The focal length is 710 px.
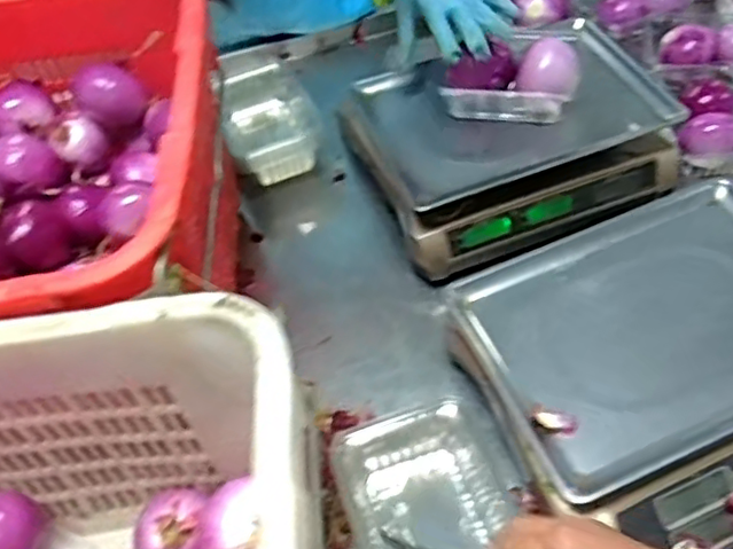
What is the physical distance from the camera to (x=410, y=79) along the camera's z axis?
877 millimetres

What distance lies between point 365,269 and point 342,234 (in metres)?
0.09

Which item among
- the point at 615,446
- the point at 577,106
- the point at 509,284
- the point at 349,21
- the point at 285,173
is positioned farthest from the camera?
the point at 349,21

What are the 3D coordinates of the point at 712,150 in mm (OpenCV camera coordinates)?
(430, -154, 865)

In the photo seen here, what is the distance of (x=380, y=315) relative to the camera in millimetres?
815

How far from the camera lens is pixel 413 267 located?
0.83 m

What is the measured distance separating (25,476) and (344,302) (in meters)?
0.36

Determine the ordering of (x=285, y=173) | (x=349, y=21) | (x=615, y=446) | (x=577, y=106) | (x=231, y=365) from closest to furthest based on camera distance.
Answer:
(x=231, y=365) < (x=615, y=446) < (x=577, y=106) < (x=285, y=173) < (x=349, y=21)

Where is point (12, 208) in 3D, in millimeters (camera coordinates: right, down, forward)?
(-336, -63, 699)

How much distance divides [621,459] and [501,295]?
0.615ft

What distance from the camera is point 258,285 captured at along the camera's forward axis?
0.87 meters

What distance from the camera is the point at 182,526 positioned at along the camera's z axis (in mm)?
603

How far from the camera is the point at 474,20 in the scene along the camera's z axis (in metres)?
0.75

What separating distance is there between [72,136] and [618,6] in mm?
787

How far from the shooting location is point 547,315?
66.5 cm

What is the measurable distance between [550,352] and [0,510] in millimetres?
485

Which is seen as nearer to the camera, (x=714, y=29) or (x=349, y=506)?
(x=349, y=506)

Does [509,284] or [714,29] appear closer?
[509,284]

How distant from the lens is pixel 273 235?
3.249 ft

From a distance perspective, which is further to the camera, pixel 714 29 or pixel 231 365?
pixel 714 29

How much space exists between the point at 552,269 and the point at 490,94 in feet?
0.73

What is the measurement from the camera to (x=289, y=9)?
1.05 metres

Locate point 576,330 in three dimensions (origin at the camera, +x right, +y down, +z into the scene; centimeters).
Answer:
(19.7, 5.3, 65.7)
